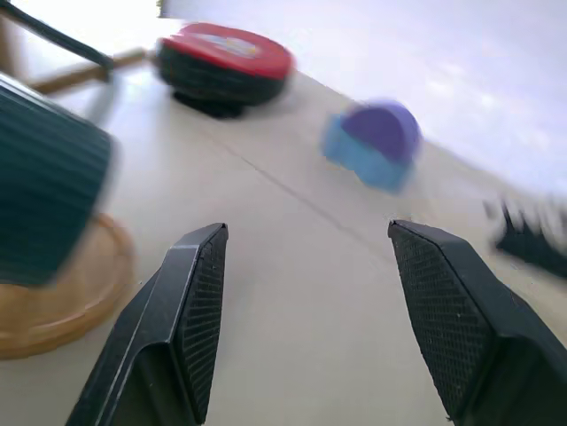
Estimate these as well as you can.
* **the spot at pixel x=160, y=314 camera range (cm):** 6
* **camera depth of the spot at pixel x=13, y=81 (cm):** 14
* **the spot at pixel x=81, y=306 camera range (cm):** 21
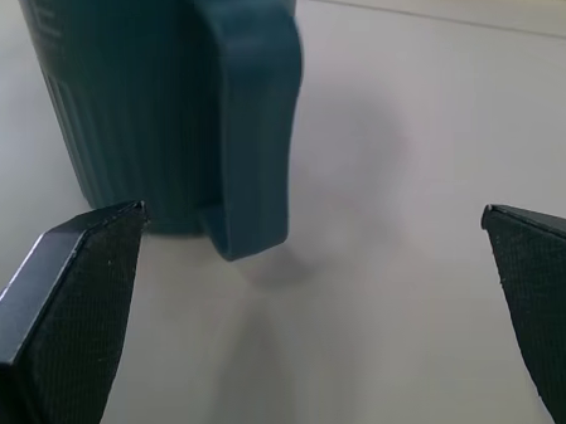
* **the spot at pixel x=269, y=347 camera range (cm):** 13
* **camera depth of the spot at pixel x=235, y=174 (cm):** 10
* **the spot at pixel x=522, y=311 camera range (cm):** 9
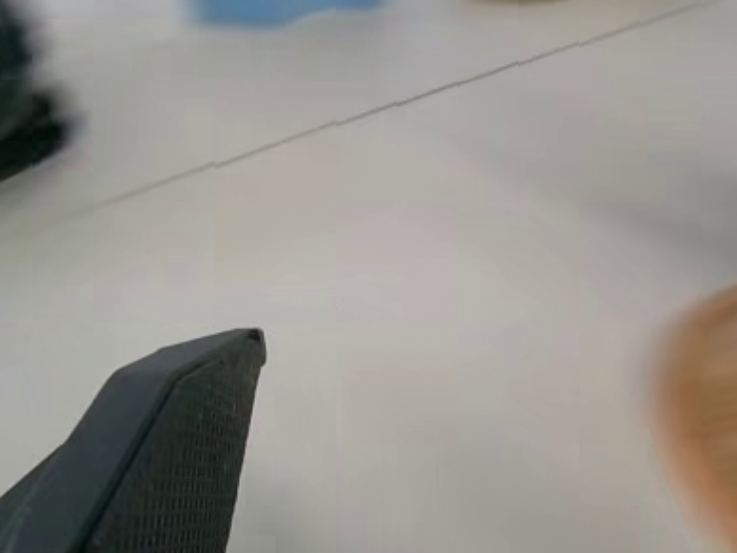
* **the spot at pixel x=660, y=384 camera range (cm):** 22
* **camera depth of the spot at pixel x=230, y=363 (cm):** 9
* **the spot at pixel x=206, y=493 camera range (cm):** 8
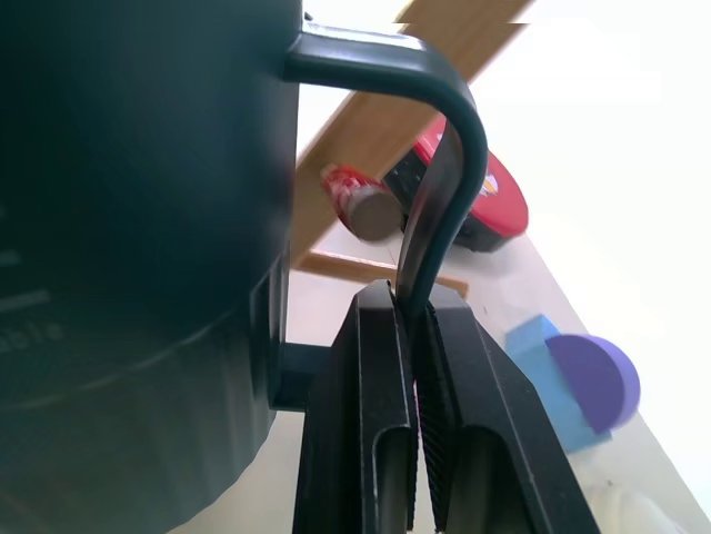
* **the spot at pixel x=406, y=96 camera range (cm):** 6
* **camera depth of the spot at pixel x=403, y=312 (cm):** 8
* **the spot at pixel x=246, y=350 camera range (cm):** 8
